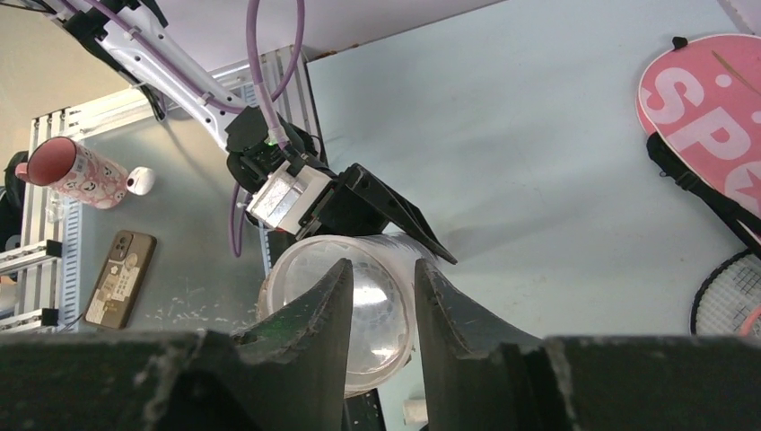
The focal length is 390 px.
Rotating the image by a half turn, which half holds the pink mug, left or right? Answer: right
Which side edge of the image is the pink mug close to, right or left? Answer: left
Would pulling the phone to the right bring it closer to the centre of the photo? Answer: yes
